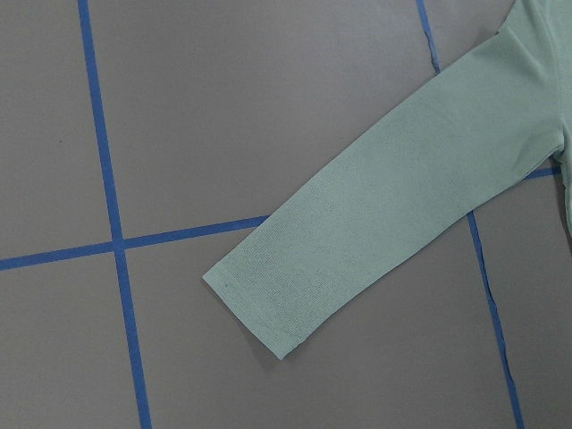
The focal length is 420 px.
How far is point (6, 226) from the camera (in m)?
0.396
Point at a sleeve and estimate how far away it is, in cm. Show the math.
Location: (481, 124)
Edge pixels: (363, 134), (444, 229)
Size in pixels = sqrt((444 - 363)^2 + (229 - 134)^2) = 125 px
Physical size ≈ 14.6 cm
Distance = focal length * physical size / size in pixels = 420 * 14.6 / 125 = 49.1 cm
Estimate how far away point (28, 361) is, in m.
0.384
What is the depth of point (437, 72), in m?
0.519
